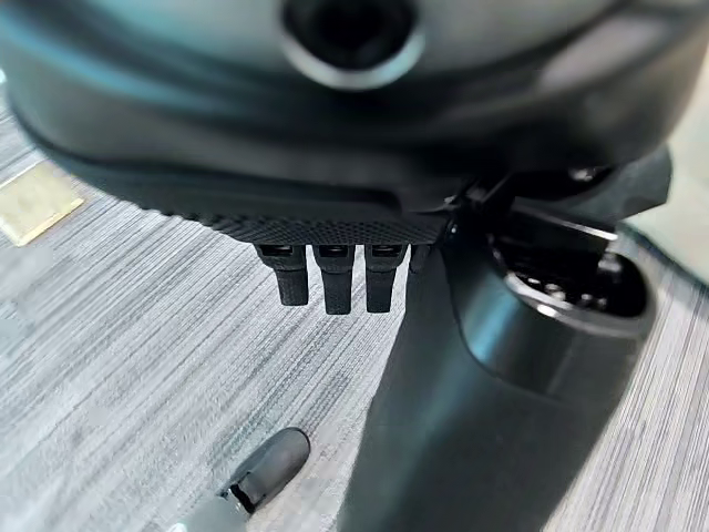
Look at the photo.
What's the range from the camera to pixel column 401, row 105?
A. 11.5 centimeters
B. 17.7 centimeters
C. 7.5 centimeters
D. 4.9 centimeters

D

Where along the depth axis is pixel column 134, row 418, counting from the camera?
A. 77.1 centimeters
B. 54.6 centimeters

B

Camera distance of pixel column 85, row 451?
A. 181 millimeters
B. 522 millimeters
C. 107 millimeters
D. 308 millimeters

B

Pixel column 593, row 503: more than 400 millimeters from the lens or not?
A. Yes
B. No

A

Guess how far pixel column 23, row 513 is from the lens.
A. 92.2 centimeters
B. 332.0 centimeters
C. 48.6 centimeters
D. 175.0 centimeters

C

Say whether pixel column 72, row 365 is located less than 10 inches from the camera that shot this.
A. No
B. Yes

A

